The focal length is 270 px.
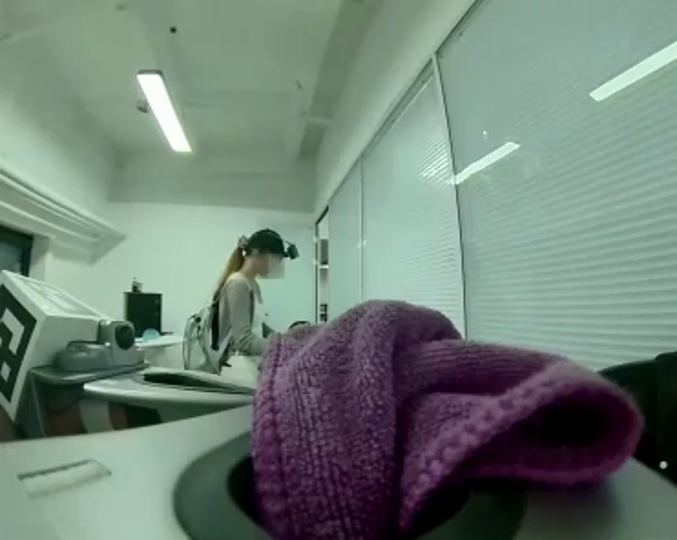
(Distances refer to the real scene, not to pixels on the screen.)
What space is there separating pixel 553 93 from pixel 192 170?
4066 mm

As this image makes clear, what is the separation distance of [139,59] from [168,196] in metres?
1.852

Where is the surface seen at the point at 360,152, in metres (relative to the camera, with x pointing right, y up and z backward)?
(0.165, 0.937, -2.064)

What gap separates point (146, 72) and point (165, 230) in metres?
2.271

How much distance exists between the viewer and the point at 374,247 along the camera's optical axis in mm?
1804

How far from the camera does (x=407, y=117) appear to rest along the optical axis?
135.4 centimetres

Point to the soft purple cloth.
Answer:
(404,416)

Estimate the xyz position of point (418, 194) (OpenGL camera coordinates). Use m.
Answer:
(0.388, 0.368, -1.264)

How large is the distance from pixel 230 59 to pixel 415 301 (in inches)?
103.13

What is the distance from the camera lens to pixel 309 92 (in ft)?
8.201

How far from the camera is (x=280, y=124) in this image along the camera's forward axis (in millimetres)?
3093

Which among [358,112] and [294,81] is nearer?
[358,112]

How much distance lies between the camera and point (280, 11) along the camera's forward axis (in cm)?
161.5

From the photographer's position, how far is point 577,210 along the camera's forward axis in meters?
0.522

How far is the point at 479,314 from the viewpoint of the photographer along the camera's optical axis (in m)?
0.880

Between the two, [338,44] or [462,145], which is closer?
[462,145]

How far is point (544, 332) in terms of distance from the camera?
0.621 metres

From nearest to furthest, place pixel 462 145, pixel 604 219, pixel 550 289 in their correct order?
pixel 604 219 < pixel 550 289 < pixel 462 145
